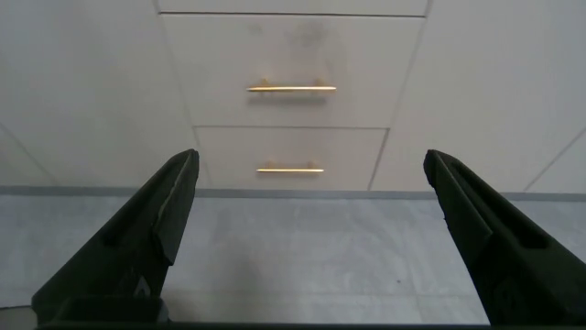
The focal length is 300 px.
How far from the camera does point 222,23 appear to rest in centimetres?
46.9

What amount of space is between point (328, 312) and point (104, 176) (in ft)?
2.15

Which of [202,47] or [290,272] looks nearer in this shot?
[202,47]

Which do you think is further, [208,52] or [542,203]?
[542,203]

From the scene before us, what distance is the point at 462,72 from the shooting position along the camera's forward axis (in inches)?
21.22

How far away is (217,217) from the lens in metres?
0.79

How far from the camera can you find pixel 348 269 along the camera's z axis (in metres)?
0.71

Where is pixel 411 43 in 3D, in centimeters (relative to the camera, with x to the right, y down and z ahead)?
(19.7, -19.9, 49.6)

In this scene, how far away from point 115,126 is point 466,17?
692mm

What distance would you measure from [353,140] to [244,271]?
15.48 inches

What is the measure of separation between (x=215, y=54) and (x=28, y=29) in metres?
0.29

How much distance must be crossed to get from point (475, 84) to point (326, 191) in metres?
0.43

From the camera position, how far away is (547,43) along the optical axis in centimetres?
49.5

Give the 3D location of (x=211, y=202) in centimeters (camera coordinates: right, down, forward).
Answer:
(-22.1, 10.4, 81.8)

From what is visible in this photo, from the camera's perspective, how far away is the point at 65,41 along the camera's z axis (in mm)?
494

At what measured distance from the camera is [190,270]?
69.7 cm

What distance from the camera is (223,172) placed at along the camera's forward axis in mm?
768

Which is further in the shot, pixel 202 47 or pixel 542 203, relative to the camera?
pixel 542 203

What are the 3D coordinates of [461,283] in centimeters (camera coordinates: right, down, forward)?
(39.8, 28.1, 70.0)

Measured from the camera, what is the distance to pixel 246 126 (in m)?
0.64

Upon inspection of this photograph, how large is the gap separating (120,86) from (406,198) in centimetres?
75.4
